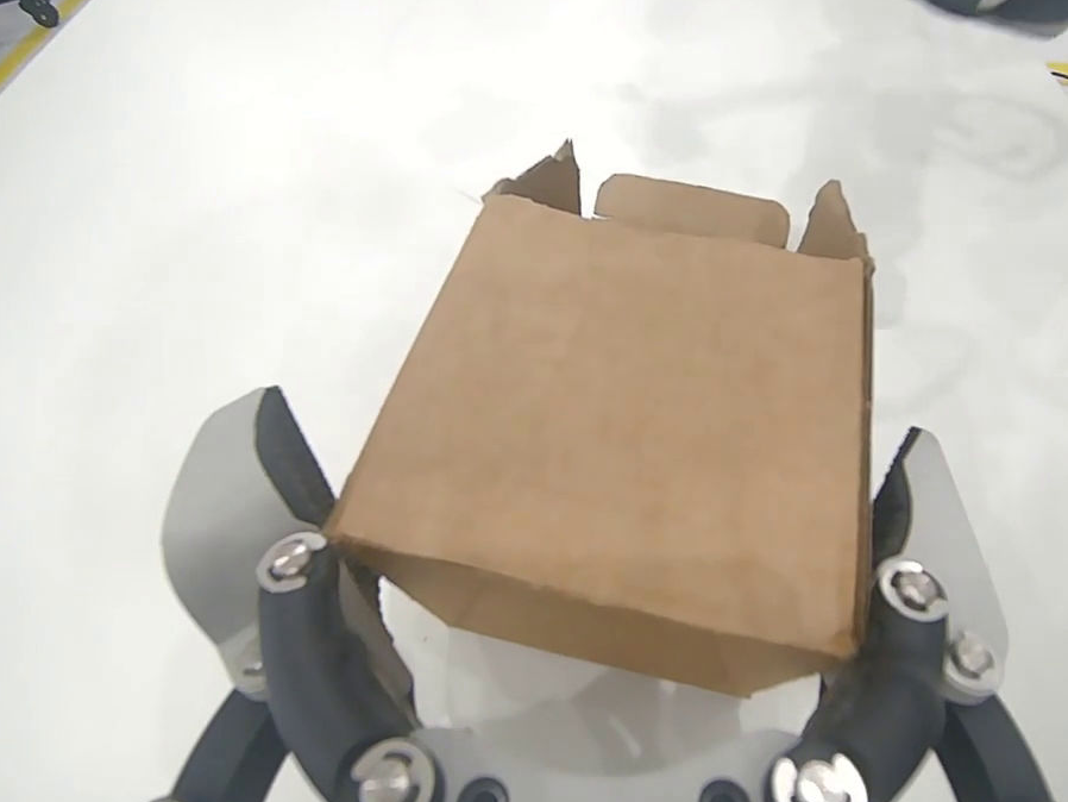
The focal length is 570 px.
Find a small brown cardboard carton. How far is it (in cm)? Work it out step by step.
Location: (615, 455)
Edge pixels: (395, 381), (869, 451)
Size in pixels = √((869 − 395)² + (451 − 381)²) = 479 px
Actual size ≈ 8.2 cm
Distance = focal length × actual size ÷ size in pixels = 570 × 8.2 ÷ 479 = 9.8 cm
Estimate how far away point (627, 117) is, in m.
0.27
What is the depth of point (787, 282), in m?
0.11
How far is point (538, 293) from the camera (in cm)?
11.1
